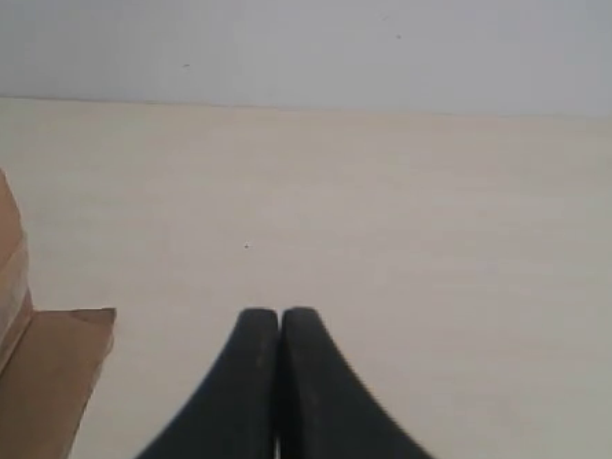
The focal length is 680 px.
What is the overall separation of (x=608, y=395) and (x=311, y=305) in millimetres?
181

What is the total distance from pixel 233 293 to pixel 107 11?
355 mm

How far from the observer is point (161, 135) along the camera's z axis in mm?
656

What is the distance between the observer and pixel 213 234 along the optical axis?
520 mm

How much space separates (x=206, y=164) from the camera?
613mm

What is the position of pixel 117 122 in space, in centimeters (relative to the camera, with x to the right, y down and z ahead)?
(-19.1, -10.8, 67.4)

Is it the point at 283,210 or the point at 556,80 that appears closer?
the point at 283,210

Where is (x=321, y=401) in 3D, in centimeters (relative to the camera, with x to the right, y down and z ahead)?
(0.2, 2.1, 8.7)

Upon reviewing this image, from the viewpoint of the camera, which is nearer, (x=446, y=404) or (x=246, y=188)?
(x=446, y=404)

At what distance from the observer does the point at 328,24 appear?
2.168ft

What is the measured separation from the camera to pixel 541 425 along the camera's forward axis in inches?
15.28

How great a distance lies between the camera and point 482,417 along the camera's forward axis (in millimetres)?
390

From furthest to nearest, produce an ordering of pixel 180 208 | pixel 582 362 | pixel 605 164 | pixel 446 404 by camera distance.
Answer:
pixel 605 164 > pixel 180 208 > pixel 582 362 > pixel 446 404

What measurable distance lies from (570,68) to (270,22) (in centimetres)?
30.7

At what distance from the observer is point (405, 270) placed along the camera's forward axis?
0.496 meters

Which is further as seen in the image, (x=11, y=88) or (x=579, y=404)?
(x=11, y=88)

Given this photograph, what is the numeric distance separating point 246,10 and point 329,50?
0.304 feet

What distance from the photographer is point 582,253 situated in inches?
20.76

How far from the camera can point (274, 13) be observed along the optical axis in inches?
25.75

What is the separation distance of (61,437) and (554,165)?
490 mm

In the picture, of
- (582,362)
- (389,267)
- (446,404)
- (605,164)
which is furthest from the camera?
(605,164)

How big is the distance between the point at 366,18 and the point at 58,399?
1.497ft

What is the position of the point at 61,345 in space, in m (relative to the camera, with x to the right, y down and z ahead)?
(-0.146, 0.069, 0.407)
